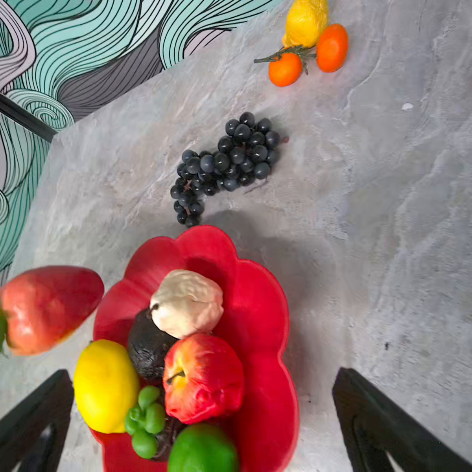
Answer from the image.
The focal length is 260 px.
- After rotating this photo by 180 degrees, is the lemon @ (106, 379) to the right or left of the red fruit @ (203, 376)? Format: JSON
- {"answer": "right"}
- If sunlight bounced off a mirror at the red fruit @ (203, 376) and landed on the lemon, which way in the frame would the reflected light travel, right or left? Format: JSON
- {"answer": "left"}
